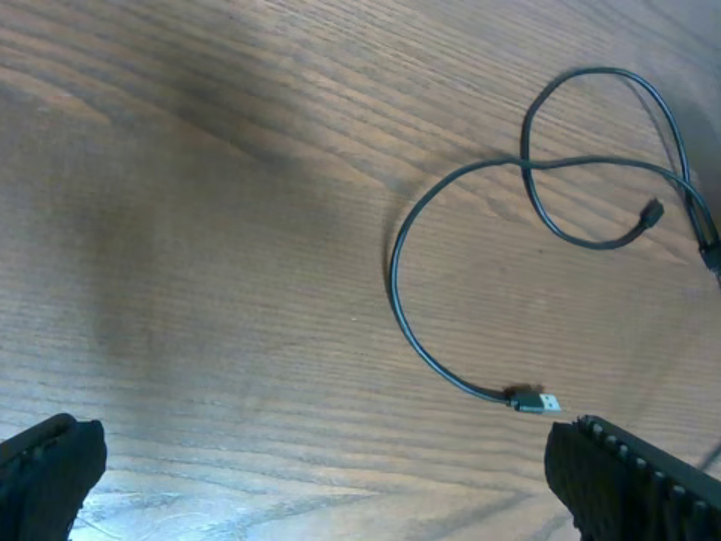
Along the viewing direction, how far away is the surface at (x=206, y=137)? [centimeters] Roughly 26.6 cm.
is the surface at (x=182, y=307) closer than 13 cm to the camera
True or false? False.
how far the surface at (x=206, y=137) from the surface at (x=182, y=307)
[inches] Around 3.7 in, point to point.
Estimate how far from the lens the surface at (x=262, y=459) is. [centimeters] Somewhere near 25.5 cm.
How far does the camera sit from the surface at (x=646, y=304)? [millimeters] 398 mm.
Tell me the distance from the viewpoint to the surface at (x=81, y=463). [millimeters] 92 mm or so.
